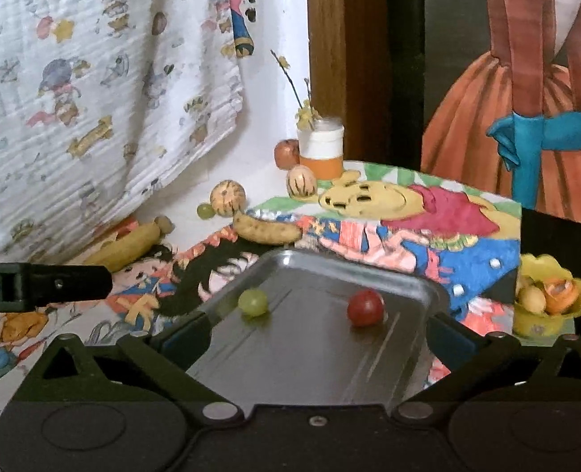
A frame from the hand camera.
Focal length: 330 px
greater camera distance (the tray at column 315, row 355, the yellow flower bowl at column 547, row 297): yellow flower bowl
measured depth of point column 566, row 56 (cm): 42.8
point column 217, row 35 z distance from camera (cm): 45.5
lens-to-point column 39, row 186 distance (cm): 31.3
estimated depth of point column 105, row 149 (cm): 37.5
